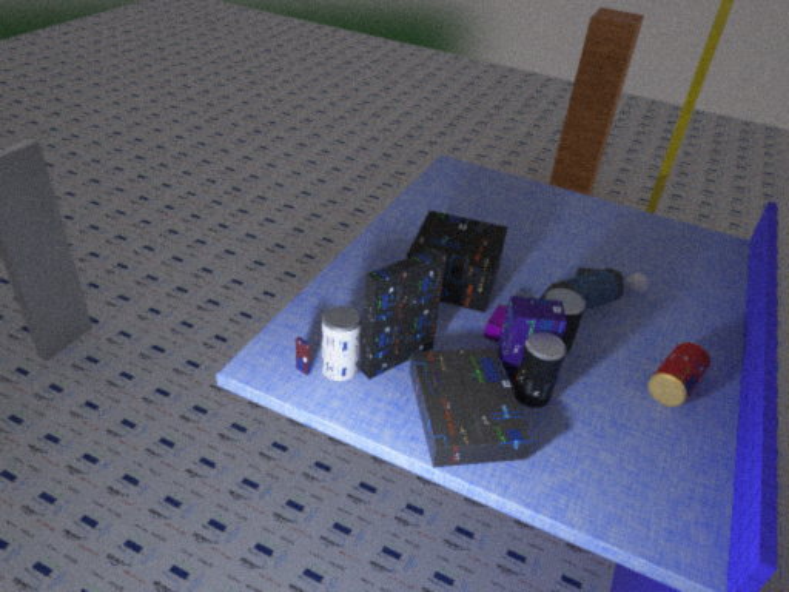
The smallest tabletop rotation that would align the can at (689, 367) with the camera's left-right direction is 49 deg.
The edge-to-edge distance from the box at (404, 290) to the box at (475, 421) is 2.3 cm.
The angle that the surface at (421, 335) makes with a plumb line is 0 deg.
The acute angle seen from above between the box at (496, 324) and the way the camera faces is 24 deg.
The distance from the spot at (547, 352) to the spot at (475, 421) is 16.2 cm.
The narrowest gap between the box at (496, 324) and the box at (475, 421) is 6.8 cm.
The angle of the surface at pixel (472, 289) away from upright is 0 deg.
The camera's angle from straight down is 52 deg.
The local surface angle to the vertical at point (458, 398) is 90 deg.
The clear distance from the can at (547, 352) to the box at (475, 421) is 1.9 cm.
